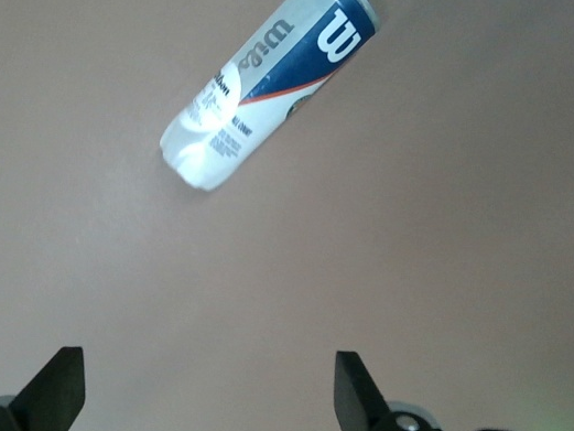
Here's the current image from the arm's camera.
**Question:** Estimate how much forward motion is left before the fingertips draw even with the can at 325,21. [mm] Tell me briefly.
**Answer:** 187 mm along the approach axis.

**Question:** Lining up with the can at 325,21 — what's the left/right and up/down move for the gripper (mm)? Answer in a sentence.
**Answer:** That's 79 mm to the right and 198 mm up.

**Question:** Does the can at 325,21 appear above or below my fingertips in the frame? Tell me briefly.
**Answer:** In the frame, the can at 325,21 is above the fingertips.

